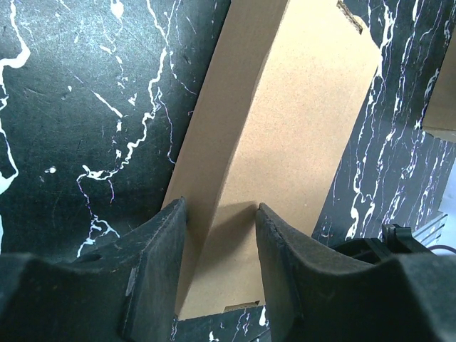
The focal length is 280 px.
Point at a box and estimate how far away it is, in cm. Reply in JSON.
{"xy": [293, 63], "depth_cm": 13.2}
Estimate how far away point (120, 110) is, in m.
0.143
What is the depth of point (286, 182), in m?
0.156
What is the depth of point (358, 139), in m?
0.298
